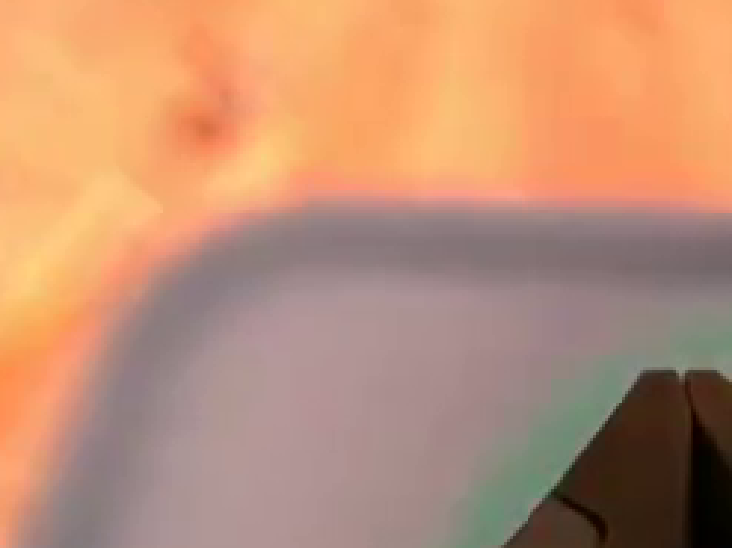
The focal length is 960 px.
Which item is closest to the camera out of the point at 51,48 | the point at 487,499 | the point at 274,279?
the point at 487,499

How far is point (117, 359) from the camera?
32.8cm

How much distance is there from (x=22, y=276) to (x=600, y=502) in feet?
1.098

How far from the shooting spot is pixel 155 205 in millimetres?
383

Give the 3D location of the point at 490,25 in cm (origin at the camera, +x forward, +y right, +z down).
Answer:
(40.4, 5.3, -10.6)

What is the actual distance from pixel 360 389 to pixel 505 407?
4.8cm

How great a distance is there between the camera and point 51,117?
42.1 centimetres

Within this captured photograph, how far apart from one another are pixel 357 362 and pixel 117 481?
7.9cm

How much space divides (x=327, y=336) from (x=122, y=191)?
0.109 meters

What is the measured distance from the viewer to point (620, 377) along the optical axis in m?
0.301

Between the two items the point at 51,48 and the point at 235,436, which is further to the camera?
the point at 51,48

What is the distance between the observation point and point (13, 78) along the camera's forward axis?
0.438 meters

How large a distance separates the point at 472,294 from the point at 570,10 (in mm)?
147

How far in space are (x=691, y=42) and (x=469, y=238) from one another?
13.2 cm

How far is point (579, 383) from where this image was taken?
0.304m

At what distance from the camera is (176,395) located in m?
0.333

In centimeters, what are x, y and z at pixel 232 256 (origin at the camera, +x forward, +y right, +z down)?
(35.5, -4.5, -0.7)

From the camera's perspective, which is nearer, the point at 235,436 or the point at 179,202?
the point at 235,436

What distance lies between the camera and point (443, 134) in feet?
1.230

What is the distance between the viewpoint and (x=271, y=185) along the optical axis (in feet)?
1.236

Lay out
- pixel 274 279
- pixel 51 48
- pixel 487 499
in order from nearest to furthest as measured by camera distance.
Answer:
pixel 487 499 < pixel 274 279 < pixel 51 48

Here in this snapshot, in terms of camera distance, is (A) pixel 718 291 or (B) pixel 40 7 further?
(B) pixel 40 7

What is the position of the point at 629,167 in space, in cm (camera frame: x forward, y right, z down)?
(34.8, 9.8, -4.0)
